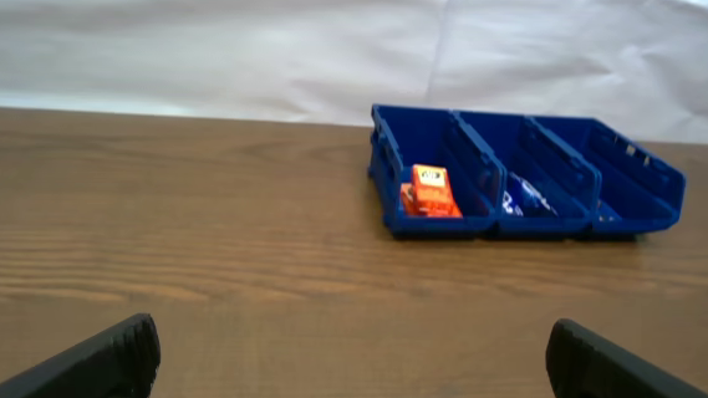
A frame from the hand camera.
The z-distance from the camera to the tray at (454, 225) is 38.4 cm.
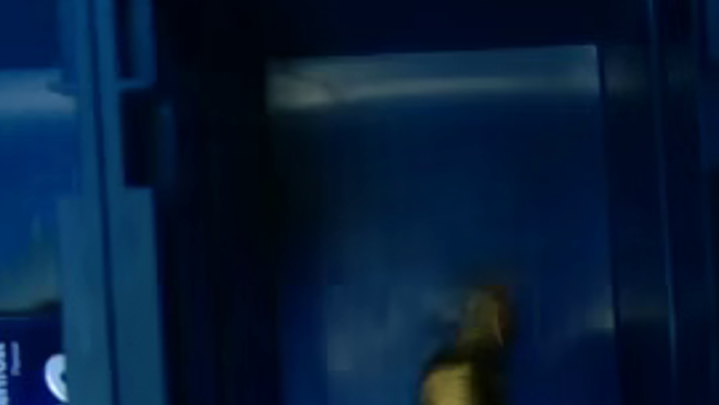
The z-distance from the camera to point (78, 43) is 13.6 cm.
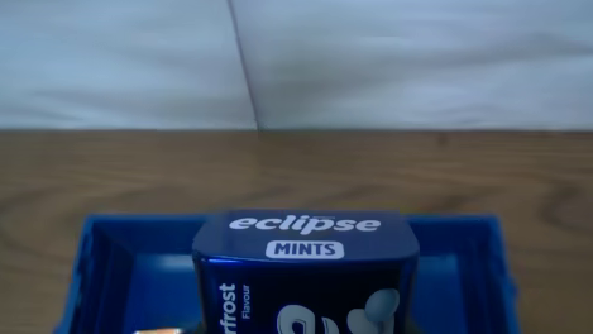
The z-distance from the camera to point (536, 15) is 27.6 cm.
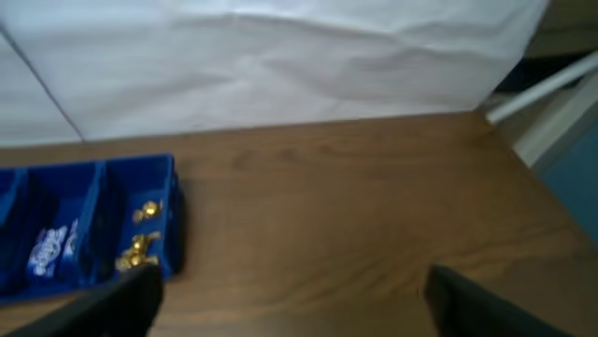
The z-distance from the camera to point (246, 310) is 39.1 cm.
